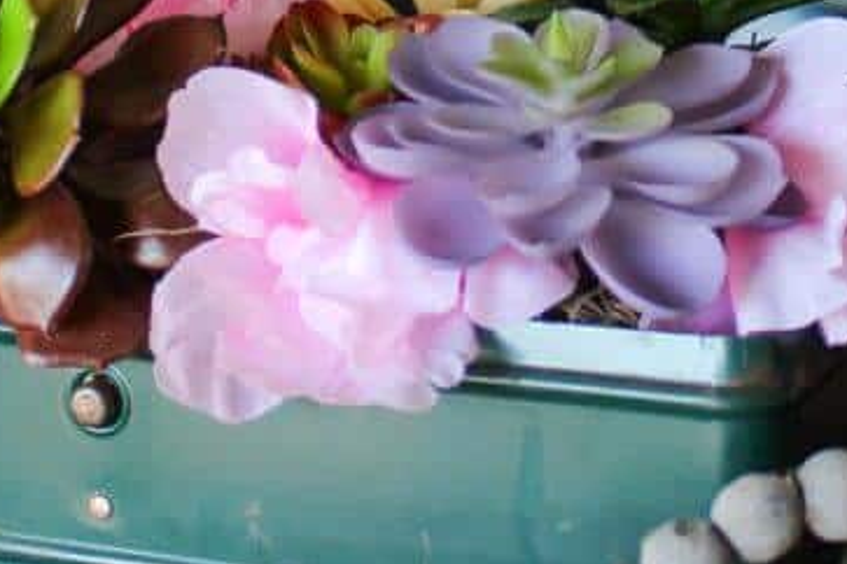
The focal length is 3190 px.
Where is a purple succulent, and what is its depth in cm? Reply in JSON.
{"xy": [582, 150], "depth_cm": 83.1}
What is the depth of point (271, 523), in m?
0.893
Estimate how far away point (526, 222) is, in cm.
81.6
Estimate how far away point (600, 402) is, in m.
0.851
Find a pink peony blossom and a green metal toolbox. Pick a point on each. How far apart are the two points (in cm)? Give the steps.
Pink peony blossom: at (311, 269), depth ≈ 83.6 cm
Green metal toolbox: at (290, 483), depth ≈ 88.8 cm
Difference in the image plane ≈ 6.2 cm
Depth difference = 88.8 − 83.6 = 5.2 cm
Total distance = √(difference in the image plane² + depth difference²) = √(6.2² + 5.2²) = 8.1 cm
